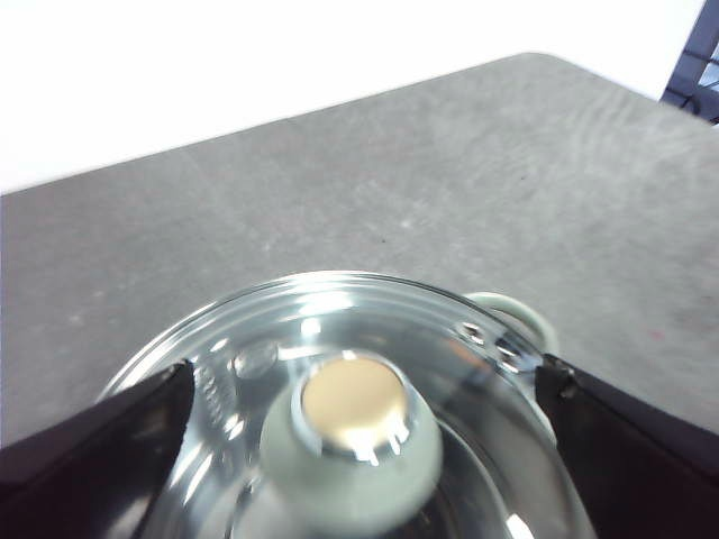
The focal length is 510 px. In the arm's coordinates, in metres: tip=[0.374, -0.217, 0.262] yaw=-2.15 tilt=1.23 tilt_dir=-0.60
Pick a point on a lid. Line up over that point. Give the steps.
Lid: pixel (363, 407)
Spot straight below the gripper: (359, 509)
Offset right in the picture ≈ 0.001 m
Offset up in the picture ≈ 0.024 m
Picture right, in the arm's axes = (cos(yaw), sin(yaw)) = (cos(-2.15), sin(-2.15)) = (-0.547, -0.837)
Picture up, in the arm's axes = (-sin(yaw), cos(yaw)) = (0.837, -0.547)
Move = offset right · picture right + offset up · picture up = 0.001 · (-0.547, -0.837) + 0.024 · (0.837, -0.547) = (0.020, -0.014) m
New position = tip + move = (0.374, -0.217) + (0.020, -0.014) = (0.394, -0.231) m
Distance to move = √(0.020² + (-0.014)²) = 0.024 m
Lined up before the move (within 0.02 m)? 0.024 ≥ 0.02, so no
